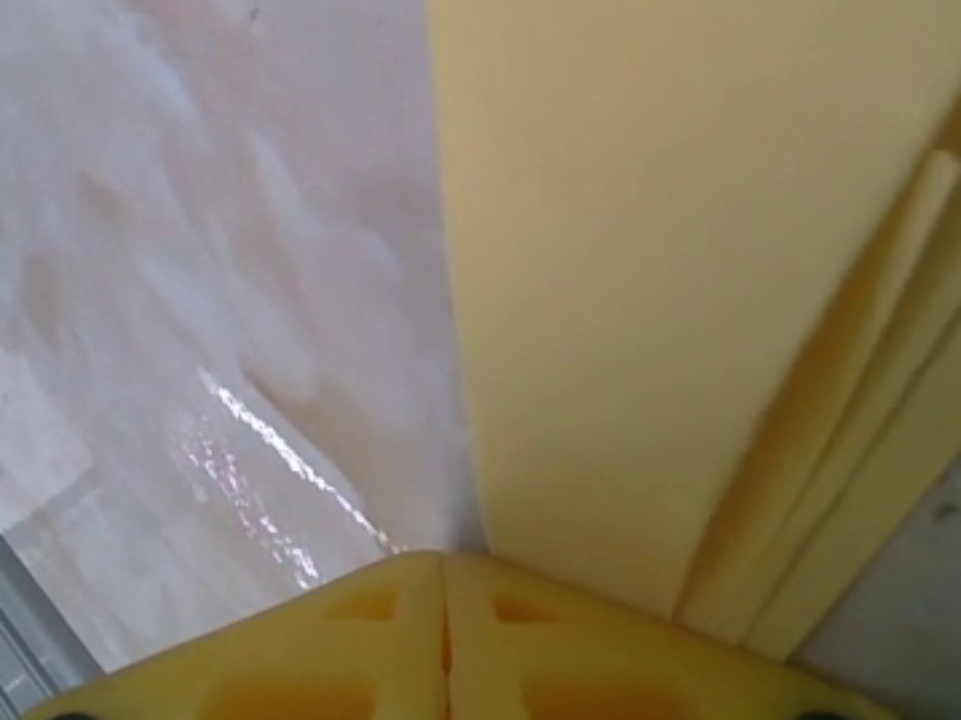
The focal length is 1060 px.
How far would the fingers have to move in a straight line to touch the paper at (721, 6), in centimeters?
~5.9 centimeters

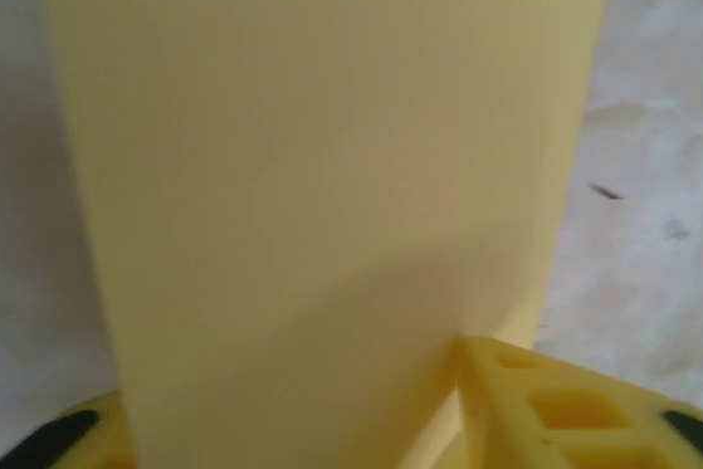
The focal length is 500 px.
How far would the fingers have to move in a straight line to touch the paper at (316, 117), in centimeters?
~5.2 centimeters

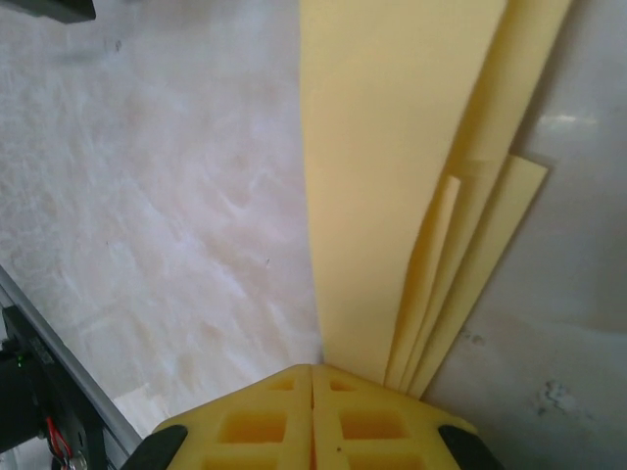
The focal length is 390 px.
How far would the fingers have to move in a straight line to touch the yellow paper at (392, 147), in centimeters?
~5.9 centimeters

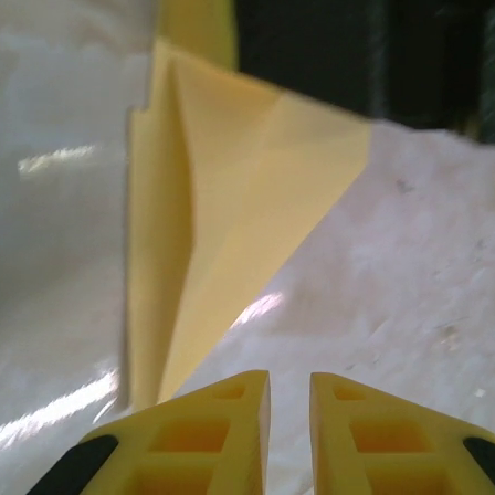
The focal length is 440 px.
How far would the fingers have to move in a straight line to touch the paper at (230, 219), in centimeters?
~7.0 centimeters

